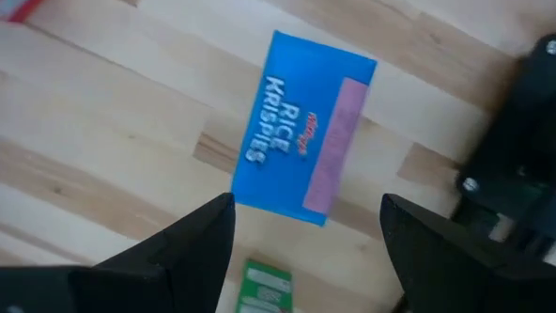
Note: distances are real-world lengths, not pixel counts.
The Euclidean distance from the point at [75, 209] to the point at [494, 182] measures 13.1 in.
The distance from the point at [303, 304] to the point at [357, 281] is 2.0 in.
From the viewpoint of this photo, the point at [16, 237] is 10.3 in away.
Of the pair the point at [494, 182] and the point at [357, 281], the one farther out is the point at [357, 281].
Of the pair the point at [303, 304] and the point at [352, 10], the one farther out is the point at [303, 304].
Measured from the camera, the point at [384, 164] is 9.5 in away.
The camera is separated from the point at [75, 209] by 10.1 in.
